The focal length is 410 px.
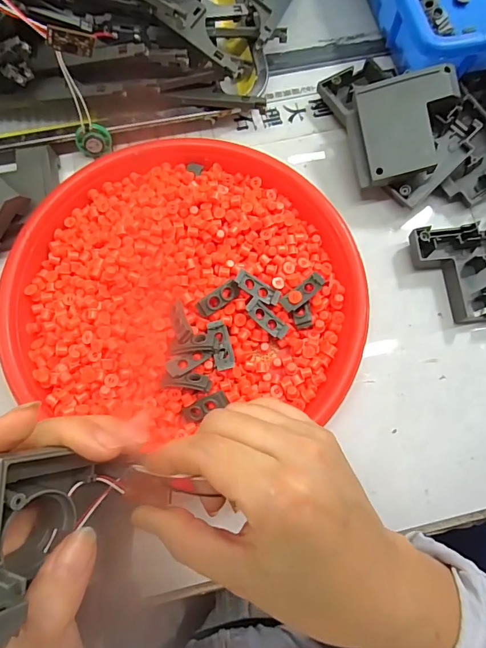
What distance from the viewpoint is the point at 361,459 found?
0.979 ft

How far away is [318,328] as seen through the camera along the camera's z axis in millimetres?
302

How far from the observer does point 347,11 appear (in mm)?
407

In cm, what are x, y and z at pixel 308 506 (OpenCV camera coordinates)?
(2.3, 6.5, 14.6)

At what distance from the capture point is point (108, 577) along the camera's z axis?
0.195 meters

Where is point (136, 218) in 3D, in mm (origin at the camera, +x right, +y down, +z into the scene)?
(-80, -79, 307)

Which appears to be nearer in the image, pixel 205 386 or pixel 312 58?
pixel 205 386

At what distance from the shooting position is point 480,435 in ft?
0.981

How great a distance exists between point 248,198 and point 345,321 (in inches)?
4.77

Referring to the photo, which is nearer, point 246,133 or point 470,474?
point 470,474

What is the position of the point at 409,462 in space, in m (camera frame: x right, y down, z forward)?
(0.119, 0.099, 0.294)

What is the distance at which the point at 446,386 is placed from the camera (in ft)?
1.010

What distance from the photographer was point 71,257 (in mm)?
302

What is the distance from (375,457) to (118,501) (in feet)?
0.608

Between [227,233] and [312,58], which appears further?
[312,58]

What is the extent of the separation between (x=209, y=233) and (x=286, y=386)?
126 millimetres

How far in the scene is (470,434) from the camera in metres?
0.299

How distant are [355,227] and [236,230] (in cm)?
10.2

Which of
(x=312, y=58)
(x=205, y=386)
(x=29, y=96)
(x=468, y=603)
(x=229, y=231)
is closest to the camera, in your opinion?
(x=468, y=603)

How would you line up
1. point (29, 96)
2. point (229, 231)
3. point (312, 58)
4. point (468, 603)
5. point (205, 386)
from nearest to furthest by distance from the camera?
point (468, 603) < point (205, 386) < point (229, 231) < point (29, 96) < point (312, 58)

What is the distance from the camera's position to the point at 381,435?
0.984 feet

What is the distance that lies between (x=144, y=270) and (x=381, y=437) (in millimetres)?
211

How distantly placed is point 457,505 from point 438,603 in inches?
4.79
